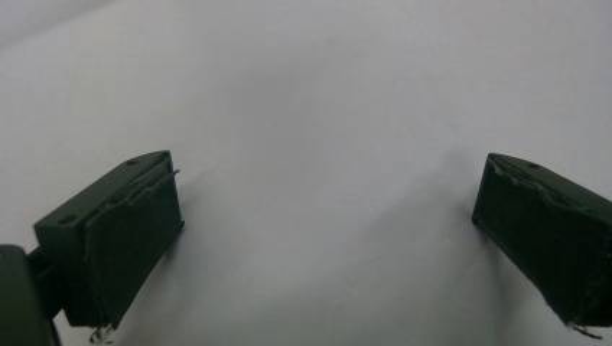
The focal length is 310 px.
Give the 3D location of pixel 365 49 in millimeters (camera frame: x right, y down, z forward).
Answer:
(24, -50, 128)

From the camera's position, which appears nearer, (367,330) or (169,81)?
(367,330)

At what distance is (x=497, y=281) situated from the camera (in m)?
0.095

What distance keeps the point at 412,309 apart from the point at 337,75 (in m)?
0.086

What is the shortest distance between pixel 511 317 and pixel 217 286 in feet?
0.283

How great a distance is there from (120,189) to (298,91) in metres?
0.073

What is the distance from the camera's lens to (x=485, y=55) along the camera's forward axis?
12.9cm

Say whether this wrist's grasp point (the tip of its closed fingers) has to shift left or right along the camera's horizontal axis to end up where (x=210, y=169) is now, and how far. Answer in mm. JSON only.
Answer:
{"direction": "left", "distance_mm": 43}

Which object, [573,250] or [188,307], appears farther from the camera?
[188,307]

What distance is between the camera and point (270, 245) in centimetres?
9.5

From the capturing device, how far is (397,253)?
0.097 meters

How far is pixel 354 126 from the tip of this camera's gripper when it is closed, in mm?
21

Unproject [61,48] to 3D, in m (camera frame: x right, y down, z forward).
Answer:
(-0.099, -0.050, 0.125)

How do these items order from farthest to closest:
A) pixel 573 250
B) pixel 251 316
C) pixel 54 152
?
pixel 54 152
pixel 251 316
pixel 573 250

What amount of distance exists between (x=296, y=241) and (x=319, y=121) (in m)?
0.045

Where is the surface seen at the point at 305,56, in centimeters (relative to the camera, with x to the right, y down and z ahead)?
(0.0, -4.7, 12.6)

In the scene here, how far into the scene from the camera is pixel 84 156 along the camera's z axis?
0.107 meters

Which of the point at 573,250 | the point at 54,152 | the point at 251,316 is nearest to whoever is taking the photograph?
the point at 573,250

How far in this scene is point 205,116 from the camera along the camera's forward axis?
114 millimetres

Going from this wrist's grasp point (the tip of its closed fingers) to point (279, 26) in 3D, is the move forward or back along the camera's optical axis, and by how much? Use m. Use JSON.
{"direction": "forward", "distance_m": 0.020}

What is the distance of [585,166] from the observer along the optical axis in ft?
0.350

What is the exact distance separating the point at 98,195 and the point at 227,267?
0.136 feet

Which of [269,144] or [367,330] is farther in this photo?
[269,144]

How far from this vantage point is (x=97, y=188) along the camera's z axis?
68mm

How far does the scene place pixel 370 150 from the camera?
0.110 meters

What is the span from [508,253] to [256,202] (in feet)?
0.235

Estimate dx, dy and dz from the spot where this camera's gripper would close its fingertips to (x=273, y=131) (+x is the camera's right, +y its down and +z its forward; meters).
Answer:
(-0.022, -0.017, 0.001)
